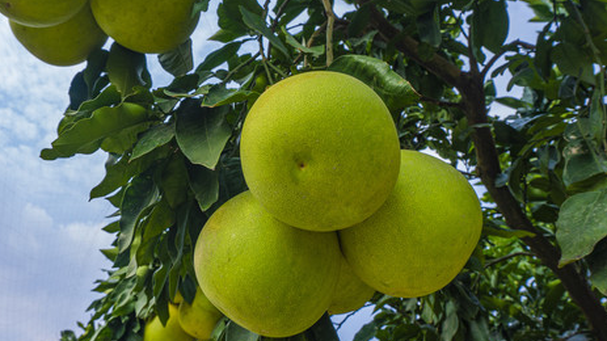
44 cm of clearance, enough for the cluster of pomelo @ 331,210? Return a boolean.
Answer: true
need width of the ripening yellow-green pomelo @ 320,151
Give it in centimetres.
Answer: 13.8 cm
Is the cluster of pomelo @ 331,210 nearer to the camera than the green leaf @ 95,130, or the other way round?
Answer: the cluster of pomelo
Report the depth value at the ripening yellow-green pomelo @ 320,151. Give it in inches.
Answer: 21.6 in
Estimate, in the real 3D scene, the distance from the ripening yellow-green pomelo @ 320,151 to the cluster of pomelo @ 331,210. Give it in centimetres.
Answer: 5.5 cm
